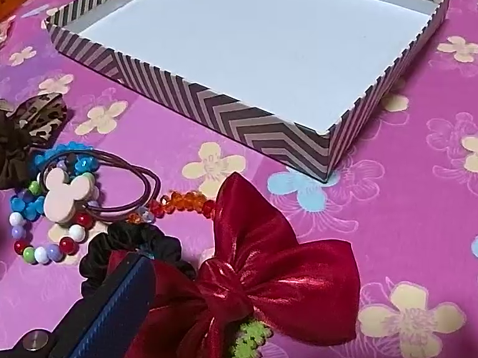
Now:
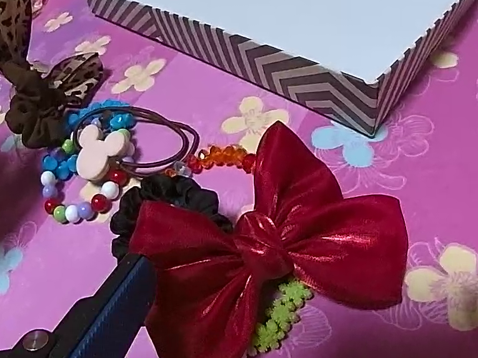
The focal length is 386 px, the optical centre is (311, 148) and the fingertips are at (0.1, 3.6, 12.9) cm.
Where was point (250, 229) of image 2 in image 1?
[212, 275]
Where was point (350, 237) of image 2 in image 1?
[305, 279]
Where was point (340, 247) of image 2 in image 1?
[296, 290]
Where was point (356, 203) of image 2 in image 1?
[310, 248]
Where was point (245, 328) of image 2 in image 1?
out of view
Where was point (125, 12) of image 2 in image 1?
[88, 52]
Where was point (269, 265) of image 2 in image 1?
[231, 308]
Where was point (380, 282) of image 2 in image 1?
[335, 321]
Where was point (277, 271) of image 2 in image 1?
[238, 313]
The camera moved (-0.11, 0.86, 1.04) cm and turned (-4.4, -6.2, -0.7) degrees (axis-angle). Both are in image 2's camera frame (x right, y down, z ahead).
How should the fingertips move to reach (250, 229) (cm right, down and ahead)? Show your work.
In image 1: (212, 275)
Lens distortion: too large to triangulate
Depth ≈ 13.6 cm
Right of the camera = (x - centre x) × depth / focal length = (250 - 311) × 13.6 / 386 = -2.1 cm
Down from the camera = (y - centre y) × depth / focal length = (229 - 148) × 13.6 / 386 = 2.9 cm
From the fingertips = (right, down, depth) - fingertips = (-2.1, 2.9, 13.6) - (0.1, 3.6, 12.9) = (-2.2, -0.7, 0.7) cm
If I closed now, would that point be between the fingertips? maybe
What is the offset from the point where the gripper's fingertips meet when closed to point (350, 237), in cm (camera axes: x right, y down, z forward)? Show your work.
In image 1: (305, 279)
Lens distortion: too large to triangulate
Depth ≈ 14.6 cm
Right of the camera = (x - centre x) × depth / focal length = (350 - 311) × 14.6 / 386 = 1.5 cm
Down from the camera = (y - centre y) × depth / focal length = (237 - 148) × 14.6 / 386 = 3.4 cm
From the fingertips = (right, down, depth) - fingertips = (1.5, 3.4, 14.6) - (0.1, 3.6, 12.9) = (1.4, -0.2, 1.7) cm
If I closed now, would that point be between the fingertips? no
